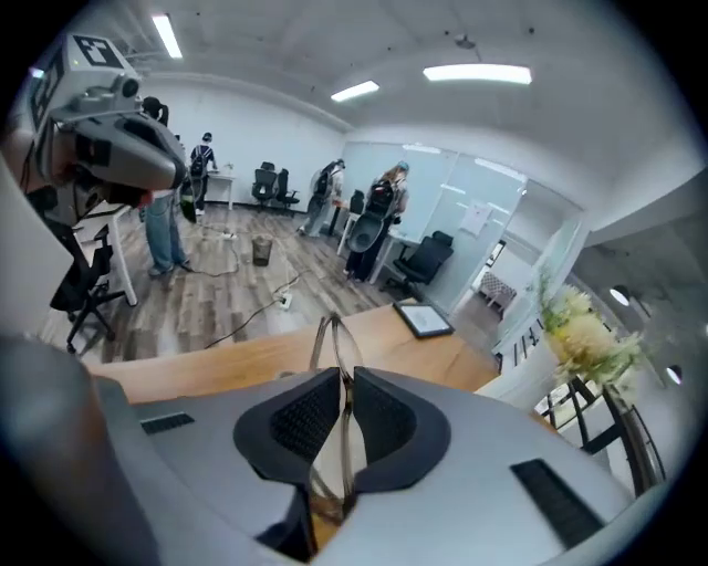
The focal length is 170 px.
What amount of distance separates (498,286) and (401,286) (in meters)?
3.369

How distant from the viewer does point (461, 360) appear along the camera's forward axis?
44.8 cm

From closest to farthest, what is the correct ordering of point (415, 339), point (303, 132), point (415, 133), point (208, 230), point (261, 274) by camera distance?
point (415, 339) < point (261, 274) < point (208, 230) < point (415, 133) < point (303, 132)

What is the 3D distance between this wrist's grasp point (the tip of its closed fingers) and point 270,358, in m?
0.241

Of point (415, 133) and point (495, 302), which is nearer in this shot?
point (415, 133)

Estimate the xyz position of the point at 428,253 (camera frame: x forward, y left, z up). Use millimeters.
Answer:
(2371, -1152, 453)

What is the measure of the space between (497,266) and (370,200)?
416.0 cm

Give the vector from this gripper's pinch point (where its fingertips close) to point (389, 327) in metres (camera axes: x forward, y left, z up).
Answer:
(0.371, -0.118, -0.077)

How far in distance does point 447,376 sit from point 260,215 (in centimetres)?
426.7

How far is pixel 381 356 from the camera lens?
376 millimetres

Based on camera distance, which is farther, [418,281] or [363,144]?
[363,144]

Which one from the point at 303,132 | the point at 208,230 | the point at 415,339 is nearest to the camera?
the point at 415,339

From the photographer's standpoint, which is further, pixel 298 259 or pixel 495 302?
pixel 495 302

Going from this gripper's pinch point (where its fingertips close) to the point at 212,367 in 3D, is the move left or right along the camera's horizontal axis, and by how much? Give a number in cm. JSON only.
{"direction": "left", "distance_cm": 22.9}

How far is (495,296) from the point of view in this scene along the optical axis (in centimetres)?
365.2

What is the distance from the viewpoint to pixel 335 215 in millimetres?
3811

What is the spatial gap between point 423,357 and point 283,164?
16.416ft

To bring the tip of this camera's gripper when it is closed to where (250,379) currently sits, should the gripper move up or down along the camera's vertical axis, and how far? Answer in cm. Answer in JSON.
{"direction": "down", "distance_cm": 10.8}

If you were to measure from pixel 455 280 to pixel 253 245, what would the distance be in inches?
112.45

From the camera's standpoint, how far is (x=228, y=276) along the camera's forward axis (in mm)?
1479

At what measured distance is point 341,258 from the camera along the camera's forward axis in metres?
2.859

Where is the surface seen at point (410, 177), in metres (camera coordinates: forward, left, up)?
(2.695, -1.085, 1.966)

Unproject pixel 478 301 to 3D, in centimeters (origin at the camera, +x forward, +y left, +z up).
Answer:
(363.4, -318.7, -44.2)

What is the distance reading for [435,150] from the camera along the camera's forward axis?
89.34 inches

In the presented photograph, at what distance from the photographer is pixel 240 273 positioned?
1.593 meters

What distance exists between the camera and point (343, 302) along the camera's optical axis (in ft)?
5.996

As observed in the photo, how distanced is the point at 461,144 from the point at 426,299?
266.6 centimetres
